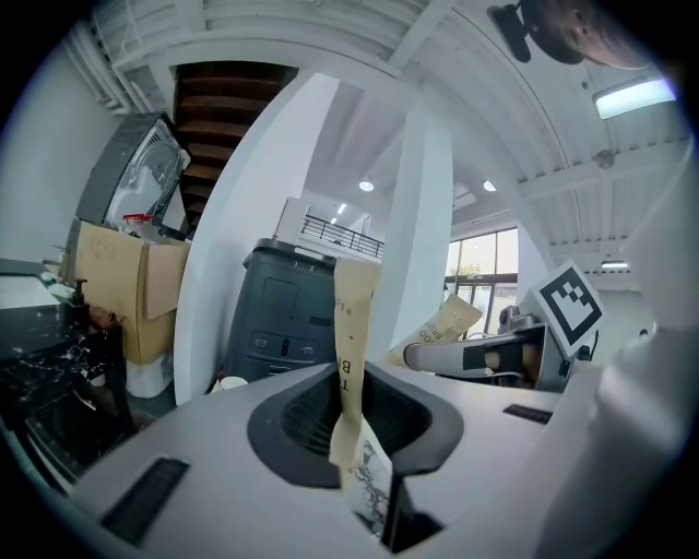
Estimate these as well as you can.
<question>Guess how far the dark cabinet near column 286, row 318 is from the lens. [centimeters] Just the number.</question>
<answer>74.0</answer>
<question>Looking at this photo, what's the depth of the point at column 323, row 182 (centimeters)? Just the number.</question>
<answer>528.1</answer>
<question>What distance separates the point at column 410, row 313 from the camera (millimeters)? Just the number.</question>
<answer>589</answer>
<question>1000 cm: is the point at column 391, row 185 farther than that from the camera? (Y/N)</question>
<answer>N</answer>
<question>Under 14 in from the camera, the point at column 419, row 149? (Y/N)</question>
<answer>N</answer>
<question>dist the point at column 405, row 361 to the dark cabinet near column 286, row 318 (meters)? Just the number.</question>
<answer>0.689</answer>
